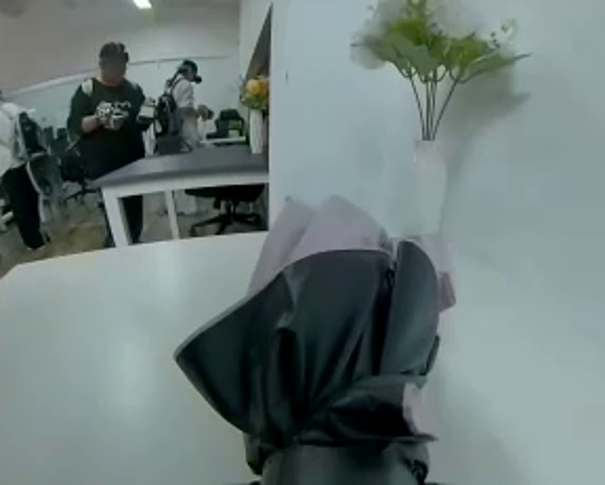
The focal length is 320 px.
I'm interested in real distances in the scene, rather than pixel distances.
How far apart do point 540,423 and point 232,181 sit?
1204 millimetres

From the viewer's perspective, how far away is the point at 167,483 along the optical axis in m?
0.115

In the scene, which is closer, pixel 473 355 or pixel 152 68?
pixel 473 355

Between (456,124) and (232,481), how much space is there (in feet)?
1.468

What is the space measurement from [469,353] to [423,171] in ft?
0.794

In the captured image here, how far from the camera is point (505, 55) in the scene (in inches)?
10.96

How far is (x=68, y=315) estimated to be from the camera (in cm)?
25.1

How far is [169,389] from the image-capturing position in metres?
0.173

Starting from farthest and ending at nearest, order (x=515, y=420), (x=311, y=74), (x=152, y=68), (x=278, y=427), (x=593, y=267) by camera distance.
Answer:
1. (x=152, y=68)
2. (x=311, y=74)
3. (x=593, y=267)
4. (x=515, y=420)
5. (x=278, y=427)

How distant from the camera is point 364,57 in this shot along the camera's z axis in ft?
1.046

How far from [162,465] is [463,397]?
17.5cm

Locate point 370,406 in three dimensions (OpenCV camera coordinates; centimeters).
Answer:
(1.9, 4.5, 7.9)

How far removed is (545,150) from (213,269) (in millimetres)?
349

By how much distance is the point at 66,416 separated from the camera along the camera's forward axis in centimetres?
14.9

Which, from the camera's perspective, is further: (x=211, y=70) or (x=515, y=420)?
(x=211, y=70)

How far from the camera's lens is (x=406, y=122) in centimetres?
51.8

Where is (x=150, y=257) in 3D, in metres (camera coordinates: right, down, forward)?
(-0.179, 0.011, 0.364)

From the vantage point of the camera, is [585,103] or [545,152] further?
[545,152]

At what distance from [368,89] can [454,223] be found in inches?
12.27

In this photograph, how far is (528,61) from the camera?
272 millimetres

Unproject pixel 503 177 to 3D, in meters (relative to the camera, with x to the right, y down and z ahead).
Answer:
(0.214, -0.081, 0.315)

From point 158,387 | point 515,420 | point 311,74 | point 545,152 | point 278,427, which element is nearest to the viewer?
point 278,427

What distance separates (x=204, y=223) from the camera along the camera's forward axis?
9.900ft
